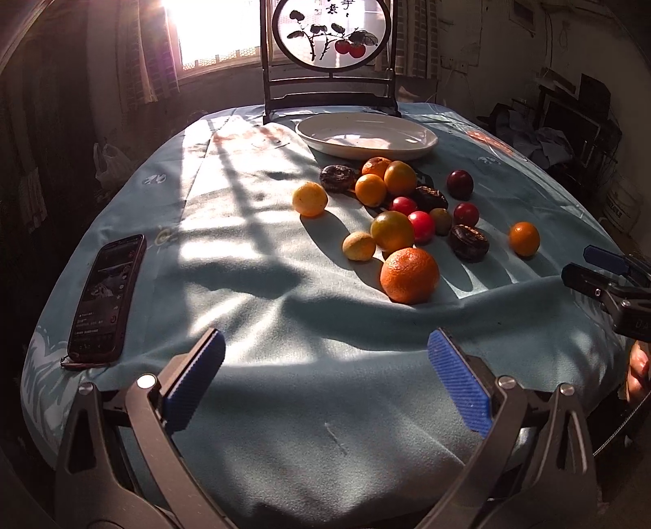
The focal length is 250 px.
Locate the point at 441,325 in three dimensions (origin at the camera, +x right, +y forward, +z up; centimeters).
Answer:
(8.2, 15.9, -4.8)

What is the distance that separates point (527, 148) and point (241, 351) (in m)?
1.340

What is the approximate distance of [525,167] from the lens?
39.4 centimetres

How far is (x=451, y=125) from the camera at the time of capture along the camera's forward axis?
0.539 metres

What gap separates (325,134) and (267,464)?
1.617 feet

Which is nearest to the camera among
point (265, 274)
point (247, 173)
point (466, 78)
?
point (265, 274)

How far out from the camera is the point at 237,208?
0.911 feet

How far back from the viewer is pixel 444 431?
0.323ft

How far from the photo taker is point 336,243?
0.233 metres

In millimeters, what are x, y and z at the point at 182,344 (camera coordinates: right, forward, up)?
(-105, 154, -63)

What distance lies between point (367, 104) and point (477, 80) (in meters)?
1.090

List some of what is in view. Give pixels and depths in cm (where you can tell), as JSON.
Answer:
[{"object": "cloth", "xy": [285, 407], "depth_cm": 11.7}, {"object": "empty white plate", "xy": [366, 134], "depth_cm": 45.1}, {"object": "black phone", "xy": [107, 297]}, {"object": "lone orange", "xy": [524, 238], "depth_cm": 20.3}, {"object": "big orange", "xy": [409, 276], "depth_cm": 16.6}]

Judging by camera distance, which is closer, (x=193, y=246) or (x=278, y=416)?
(x=278, y=416)

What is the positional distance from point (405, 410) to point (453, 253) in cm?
16.1

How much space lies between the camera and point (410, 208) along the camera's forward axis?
0.791 feet

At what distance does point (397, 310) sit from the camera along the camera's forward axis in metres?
0.162

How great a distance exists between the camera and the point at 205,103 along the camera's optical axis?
0.993 metres
